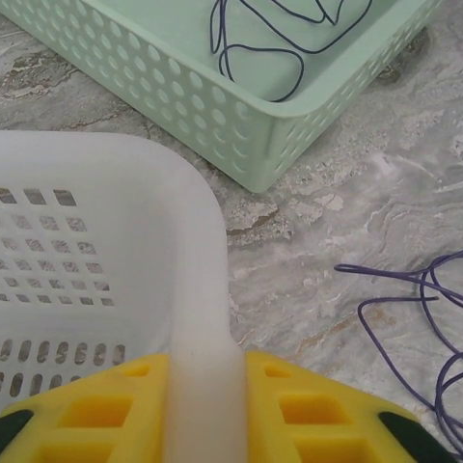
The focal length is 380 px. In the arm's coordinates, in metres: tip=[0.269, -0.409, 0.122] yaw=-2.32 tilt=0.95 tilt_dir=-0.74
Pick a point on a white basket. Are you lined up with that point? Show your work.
White basket: at (200, 318)
Spot straight below the gripper: (204, 374)
Offset right in the image: about -0.001 m
Offset up in the image: about 0.011 m
Image right, in the arm's axes = (cos(yaw), sin(yaw)) = (cos(-2.32), sin(-2.32)) = (-0.681, -0.732)
Image up, in the arm's axes = (-sin(yaw), cos(yaw)) = (0.732, -0.681)
Move = offset right * image right + offset up * image up = -0.001 * (-0.681, -0.732) + 0.011 * (0.732, -0.681) = (0.009, -0.007) m
New position = tip + move = (0.269, -0.409) + (0.009, -0.007) = (0.278, -0.416) m
Length of the move = sqrt(0.009^2 + (-0.007)^2) = 0.011 m
Lined up (within 0.02 m)? 0.011 < 0.02, so yes
